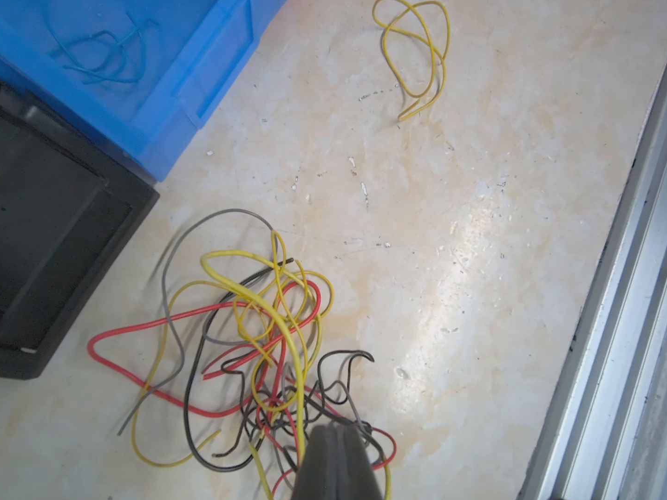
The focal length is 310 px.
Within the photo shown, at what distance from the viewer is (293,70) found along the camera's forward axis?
0.236 metres

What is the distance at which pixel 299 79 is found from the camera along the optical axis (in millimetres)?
236

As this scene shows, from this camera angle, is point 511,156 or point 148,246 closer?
point 148,246

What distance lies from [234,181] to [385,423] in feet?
0.617

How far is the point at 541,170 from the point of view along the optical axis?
25.4cm

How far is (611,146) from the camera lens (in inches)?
10.50

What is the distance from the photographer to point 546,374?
23.3cm

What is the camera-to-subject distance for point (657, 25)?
289 mm

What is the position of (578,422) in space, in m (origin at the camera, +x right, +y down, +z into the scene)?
(0.179, 0.118, 0.230)

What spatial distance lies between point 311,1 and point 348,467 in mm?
287

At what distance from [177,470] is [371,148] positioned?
0.242 metres

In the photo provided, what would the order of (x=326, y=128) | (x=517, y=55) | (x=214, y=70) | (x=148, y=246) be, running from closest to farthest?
1. (x=214, y=70)
2. (x=148, y=246)
3. (x=326, y=128)
4. (x=517, y=55)

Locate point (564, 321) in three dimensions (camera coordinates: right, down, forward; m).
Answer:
(0.175, 0.051, 0.241)

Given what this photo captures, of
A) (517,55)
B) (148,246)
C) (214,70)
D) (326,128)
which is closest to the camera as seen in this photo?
(214,70)

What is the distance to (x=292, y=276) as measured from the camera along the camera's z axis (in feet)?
0.695

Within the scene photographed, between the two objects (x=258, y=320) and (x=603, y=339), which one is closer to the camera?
(x=258, y=320)

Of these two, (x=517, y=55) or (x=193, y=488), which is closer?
(x=193, y=488)

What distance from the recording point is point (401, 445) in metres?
0.212

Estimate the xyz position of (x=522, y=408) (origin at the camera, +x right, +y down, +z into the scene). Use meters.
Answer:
(0.136, 0.107, 0.227)

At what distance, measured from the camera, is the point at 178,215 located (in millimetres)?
211

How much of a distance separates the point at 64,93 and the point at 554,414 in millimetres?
339

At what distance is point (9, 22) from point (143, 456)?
0.282 meters

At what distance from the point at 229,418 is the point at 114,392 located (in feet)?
0.243
